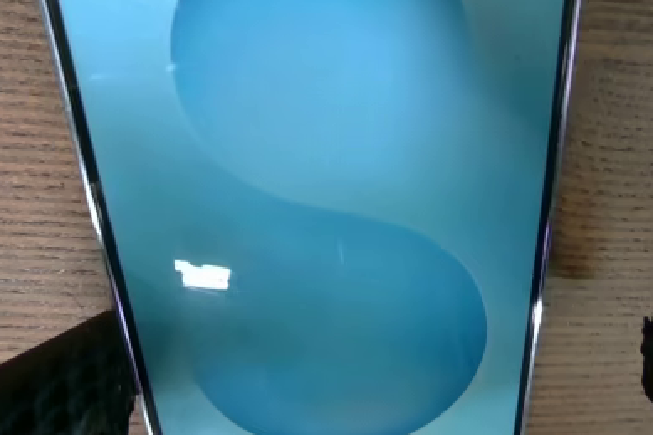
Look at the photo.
Question: In the gripper frame, how far must I translate up or down so I'm aligned with the phone at 334,148, in mm? A rough figure will do. Don't use digits.
Answer: thirty-five millimetres up

Question: What depth would a depth sensor at the camera report for the phone at 334,148, in mm? A rough figure will do. Don't use digits.
Answer: eighty-six millimetres

Question: How much left-right adjustment before the fingers are lined up with the phone at 334,148, in mm? A rough figure will do. Don't use digits.
Answer: ten millimetres to the left

